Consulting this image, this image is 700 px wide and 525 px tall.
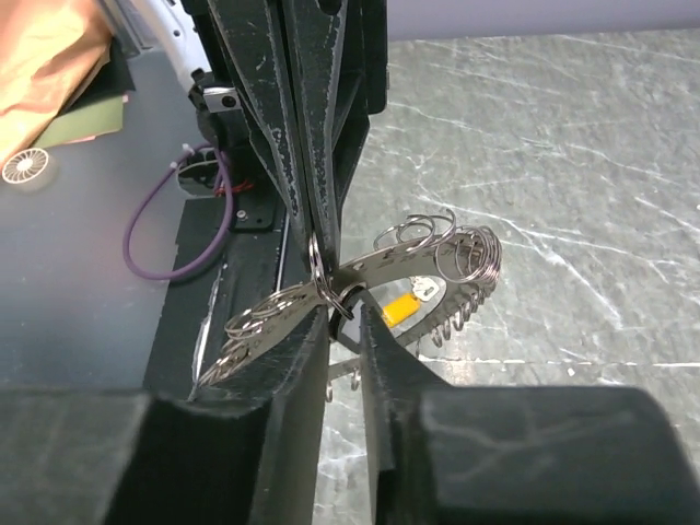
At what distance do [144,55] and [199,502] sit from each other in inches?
31.83

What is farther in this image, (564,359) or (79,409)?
(564,359)

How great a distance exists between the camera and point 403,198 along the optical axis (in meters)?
0.512

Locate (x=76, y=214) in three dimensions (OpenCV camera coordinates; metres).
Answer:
(-0.354, -0.057, 0.535)

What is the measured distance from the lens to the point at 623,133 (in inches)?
21.08

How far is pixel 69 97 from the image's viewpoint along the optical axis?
0.639 metres

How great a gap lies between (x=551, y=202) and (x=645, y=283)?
128 millimetres

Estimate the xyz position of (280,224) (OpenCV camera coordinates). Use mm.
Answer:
(-91, -42, 503)

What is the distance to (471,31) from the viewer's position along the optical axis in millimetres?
679

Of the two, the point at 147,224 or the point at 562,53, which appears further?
the point at 562,53

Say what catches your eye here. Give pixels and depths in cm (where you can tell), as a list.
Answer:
- yellow-capped key (399, 310): 43.5 cm
- keyring (407, 255)

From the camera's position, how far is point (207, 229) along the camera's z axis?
1.656ft

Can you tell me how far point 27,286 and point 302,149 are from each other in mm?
510

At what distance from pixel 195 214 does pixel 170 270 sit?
7.7 cm

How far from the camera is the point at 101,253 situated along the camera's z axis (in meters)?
0.502

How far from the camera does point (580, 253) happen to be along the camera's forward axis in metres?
0.457

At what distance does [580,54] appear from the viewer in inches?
24.27

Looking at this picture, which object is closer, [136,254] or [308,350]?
[308,350]
